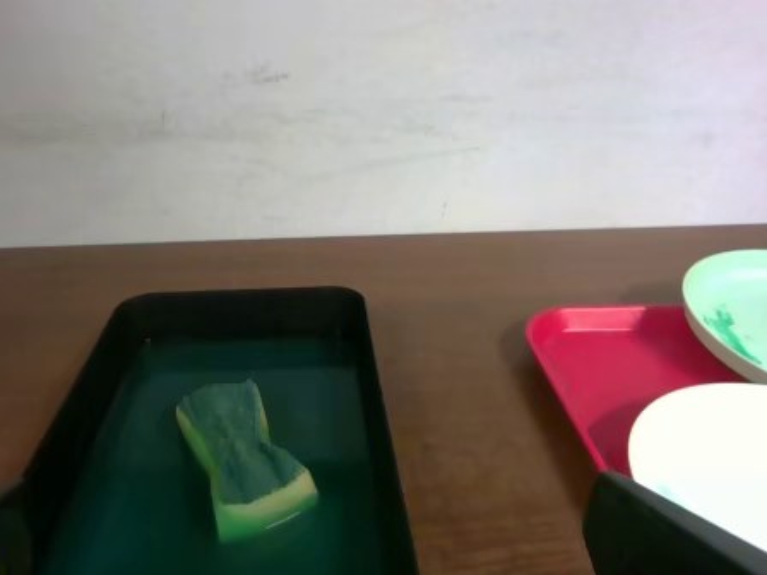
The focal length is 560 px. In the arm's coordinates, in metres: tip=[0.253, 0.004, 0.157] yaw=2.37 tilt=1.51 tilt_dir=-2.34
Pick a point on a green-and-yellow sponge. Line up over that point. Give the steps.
Green-and-yellow sponge: pixel (259, 481)
Going straight down, the gripper lands: below the image
Error right in the image ≈ -0.034 m
Error up in the image ≈ 0.145 m
Image right, in the arm's axes = (cos(yaw), sin(yaw)) = (cos(2.37), sin(2.37)) = (-0.717, 0.697)
Image up, in the arm's axes = (-sin(yaw), cos(yaw)) = (-0.697, -0.717)
Move = error right * image right + error up * image up = -0.034 * (-0.717, 0.697) + 0.145 * (-0.697, -0.717) = (-0.077, -0.128) m
Goal = tip + move = (0.253, 0.004) + (-0.077, -0.128) = (0.176, -0.124) m
Length of the move = sqrt((-0.077)^2 + (-0.128)^2) = 0.149 m
Lined up before moving (within 0.02 m)? 0.149 >= 0.02, so no
